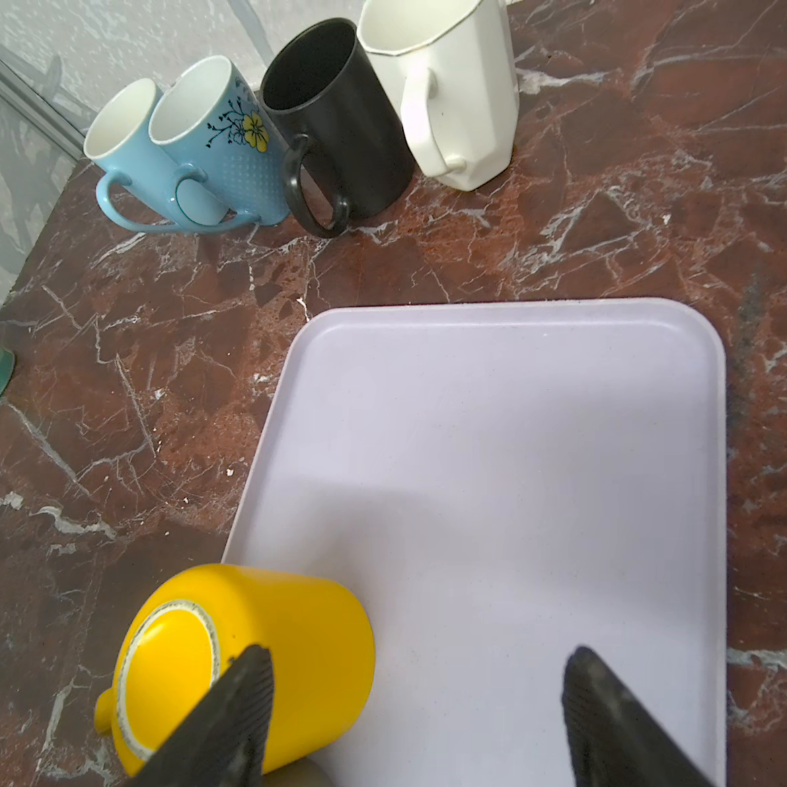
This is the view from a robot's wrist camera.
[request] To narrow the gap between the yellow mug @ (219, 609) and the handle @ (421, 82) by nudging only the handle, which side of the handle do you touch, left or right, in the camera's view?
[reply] right
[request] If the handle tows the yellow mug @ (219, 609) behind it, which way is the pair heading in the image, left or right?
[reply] right
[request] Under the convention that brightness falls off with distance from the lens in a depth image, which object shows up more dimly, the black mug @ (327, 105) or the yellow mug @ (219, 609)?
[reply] the black mug
